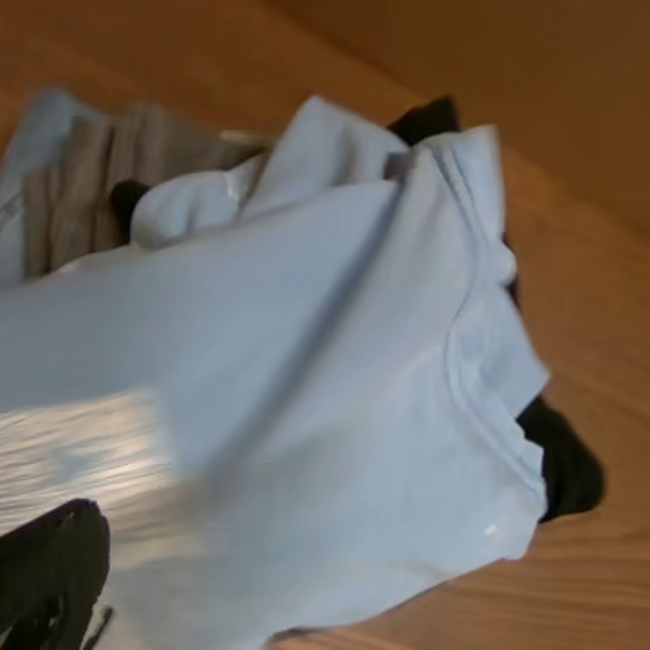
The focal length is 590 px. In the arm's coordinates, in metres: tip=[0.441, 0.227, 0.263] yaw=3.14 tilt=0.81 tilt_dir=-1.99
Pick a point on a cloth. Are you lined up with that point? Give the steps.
Cloth: pixel (273, 408)
Going straight down, the gripper lands at: (240, 504)
Gap right in the image ≈ 0.009 m
Gap up in the image ≈ 0.037 m
Image right, in the arm's axes = (cos(yaw), sin(yaw)) = (cos(3.14), sin(3.14)) = (-1.000, 0.002)
Image up, in the arm's axes = (-sin(yaw), cos(yaw)) = (-0.002, -1.000)
Move = gap right × image right + gap up × image up = 0.009 × (-1.000, 0.002) + 0.037 × (-0.002, -1.000) = (-0.009, -0.037) m
New position = tip + move = (0.441, 0.227) + (-0.009, -0.037) = (0.432, 0.190) m
Distance to move = √((-0.009)² + (-0.037)²) = 0.038 m
Lined up (within 0.02 m)? 0.038 ≥ 0.02, so no
